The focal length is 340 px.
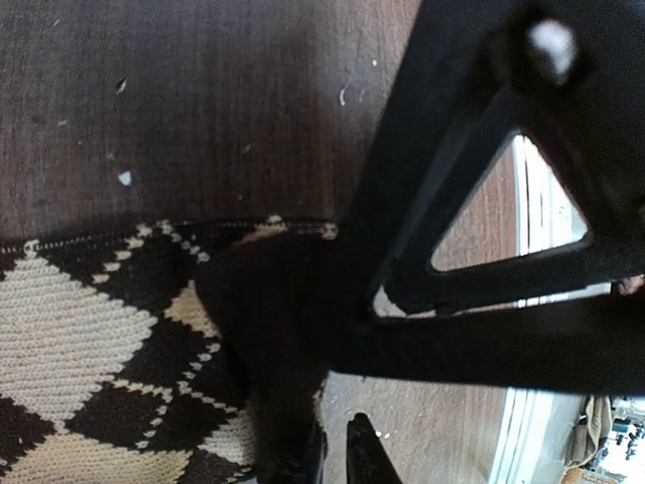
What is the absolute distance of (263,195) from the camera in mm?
88

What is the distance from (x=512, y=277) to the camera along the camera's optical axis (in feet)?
0.27

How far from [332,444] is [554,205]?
23.7cm

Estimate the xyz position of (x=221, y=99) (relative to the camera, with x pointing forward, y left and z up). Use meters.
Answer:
(0.078, 0.028, 0.039)

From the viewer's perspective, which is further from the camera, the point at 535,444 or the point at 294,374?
the point at 535,444

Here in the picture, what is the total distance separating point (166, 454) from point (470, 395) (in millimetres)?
156

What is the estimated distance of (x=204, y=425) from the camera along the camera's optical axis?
74 millimetres

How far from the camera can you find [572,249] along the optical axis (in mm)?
72

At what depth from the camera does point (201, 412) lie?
73mm

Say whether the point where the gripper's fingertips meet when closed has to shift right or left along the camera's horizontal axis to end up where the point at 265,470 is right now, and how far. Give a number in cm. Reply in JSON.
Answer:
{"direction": "left", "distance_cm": 2.0}

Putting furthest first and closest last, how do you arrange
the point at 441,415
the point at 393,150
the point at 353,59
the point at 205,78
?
the point at 441,415 > the point at 353,59 > the point at 205,78 > the point at 393,150

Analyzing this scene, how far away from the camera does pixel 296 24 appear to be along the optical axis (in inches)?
3.49

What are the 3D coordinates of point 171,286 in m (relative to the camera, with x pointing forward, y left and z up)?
(0.069, 0.035, -0.008)

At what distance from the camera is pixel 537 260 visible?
0.08 m

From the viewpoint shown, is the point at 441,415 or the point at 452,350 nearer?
the point at 452,350

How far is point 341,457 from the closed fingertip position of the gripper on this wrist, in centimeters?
2.8

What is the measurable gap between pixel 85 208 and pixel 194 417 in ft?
0.18

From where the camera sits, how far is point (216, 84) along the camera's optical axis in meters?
0.08

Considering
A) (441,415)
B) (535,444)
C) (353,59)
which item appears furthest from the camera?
(535,444)

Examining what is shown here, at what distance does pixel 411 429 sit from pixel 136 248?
13.2 centimetres

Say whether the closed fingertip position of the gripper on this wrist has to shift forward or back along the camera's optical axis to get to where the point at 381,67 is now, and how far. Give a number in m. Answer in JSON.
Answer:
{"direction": "forward", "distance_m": 0.018}

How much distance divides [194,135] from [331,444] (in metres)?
0.11

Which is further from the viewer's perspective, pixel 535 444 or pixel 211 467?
pixel 535 444

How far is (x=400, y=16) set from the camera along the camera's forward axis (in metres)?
0.12

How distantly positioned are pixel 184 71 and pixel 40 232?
0.168ft

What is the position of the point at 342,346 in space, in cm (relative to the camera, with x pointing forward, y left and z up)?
(6.4, -0.2, -1.8)

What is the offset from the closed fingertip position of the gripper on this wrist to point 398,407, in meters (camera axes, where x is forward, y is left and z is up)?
(0.035, -0.027, -0.011)
